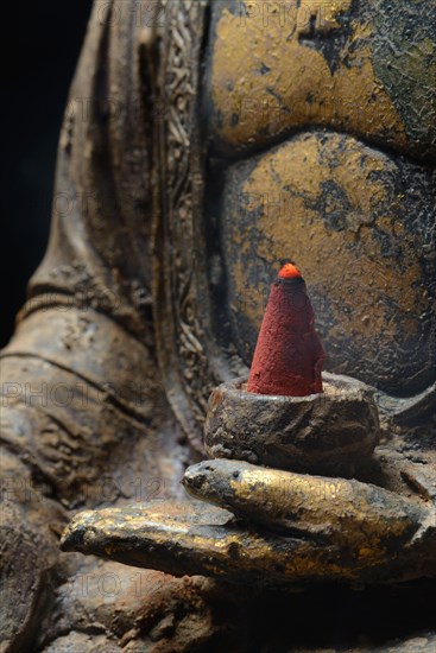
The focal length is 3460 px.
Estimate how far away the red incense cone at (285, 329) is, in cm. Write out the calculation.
Edges: (288, 263), (284, 396)
True span ≈ 2.6 cm
Apparent span = √((288 − 284)² + (396 − 263)²) = 133 px
Distance = focal length × true span / apparent span = 3460 × 2.6 / 133 = 67.6 cm
